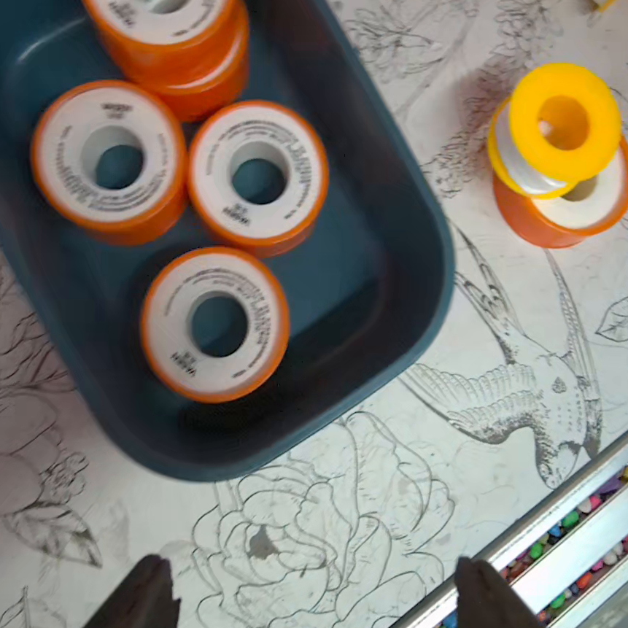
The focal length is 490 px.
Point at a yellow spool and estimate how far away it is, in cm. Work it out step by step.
Pixel: (557, 129)
Endpoints: (510, 98), (603, 169)
Size in pixels = sqrt((603 - 510)**2 + (169 - 98)**2) = 117 px
True size ~ 5.6 cm
Depth = focal length * true size / size in pixels = 490 * 5.6 / 117 = 23.5 cm
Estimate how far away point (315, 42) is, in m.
0.23
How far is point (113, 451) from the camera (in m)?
0.25
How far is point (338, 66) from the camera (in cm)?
22.6
